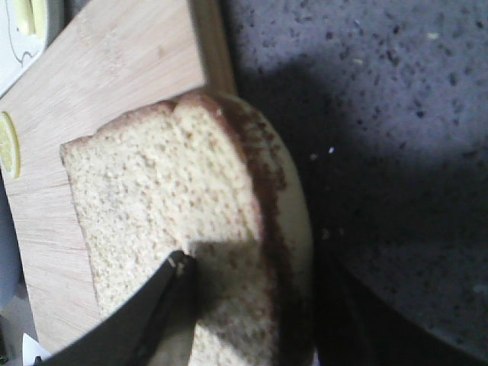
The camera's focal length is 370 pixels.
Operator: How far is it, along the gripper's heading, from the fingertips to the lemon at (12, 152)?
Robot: About 20.1 centimeters.
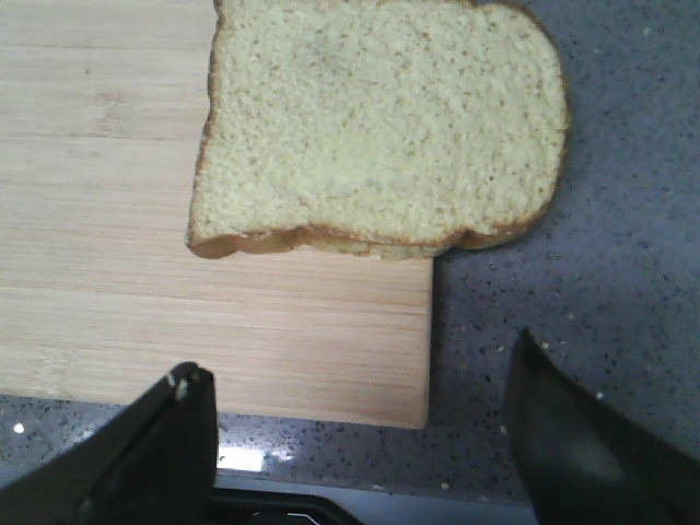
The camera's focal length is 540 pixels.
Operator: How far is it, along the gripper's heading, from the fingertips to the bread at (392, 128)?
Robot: About 11.1 centimeters.
